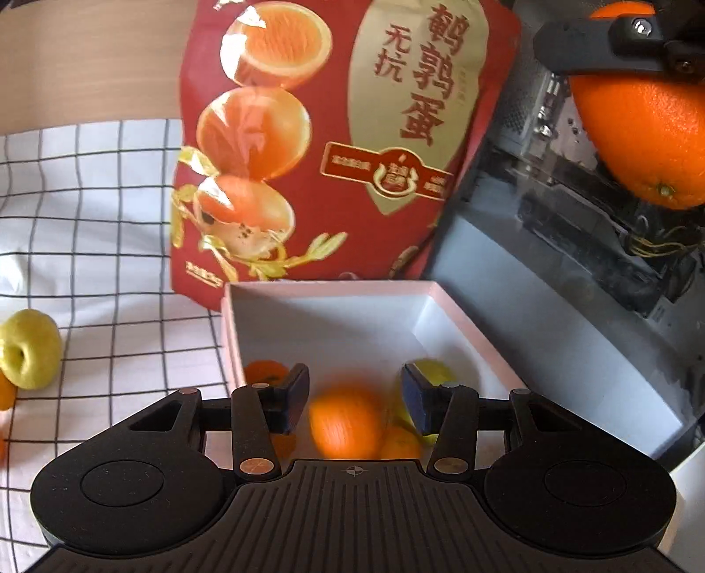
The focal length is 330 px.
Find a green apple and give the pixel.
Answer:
(29,348)

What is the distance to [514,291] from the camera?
281 millimetres

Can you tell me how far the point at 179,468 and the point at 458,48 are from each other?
0.997 ft

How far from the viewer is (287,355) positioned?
10.63 inches

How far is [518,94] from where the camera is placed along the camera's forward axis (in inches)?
10.55

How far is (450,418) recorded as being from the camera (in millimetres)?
83

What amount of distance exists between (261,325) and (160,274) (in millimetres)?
126

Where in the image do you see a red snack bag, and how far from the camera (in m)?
(335,146), 0.223 m

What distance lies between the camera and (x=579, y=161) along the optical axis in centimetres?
21.3

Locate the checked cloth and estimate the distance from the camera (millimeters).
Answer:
(110, 265), 245 millimeters

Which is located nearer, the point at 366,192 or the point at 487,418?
the point at 487,418

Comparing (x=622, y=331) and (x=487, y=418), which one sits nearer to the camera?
(x=487, y=418)

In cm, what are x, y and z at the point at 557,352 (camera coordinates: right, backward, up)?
(17.5, -24.1, -5.2)

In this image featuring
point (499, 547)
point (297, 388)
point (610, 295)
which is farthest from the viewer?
point (610, 295)

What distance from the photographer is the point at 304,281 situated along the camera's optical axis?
0.274 m

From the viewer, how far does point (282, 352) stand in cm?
27.0

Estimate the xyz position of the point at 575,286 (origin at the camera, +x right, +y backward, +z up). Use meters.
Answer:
(0.215, -0.268, 0.005)

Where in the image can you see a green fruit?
(430, 370)

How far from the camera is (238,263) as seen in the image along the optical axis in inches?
10.23

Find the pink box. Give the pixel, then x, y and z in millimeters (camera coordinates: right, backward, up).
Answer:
(454, 309), at (92, -290, -16)

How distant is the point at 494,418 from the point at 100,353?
280mm

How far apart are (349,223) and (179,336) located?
0.570ft
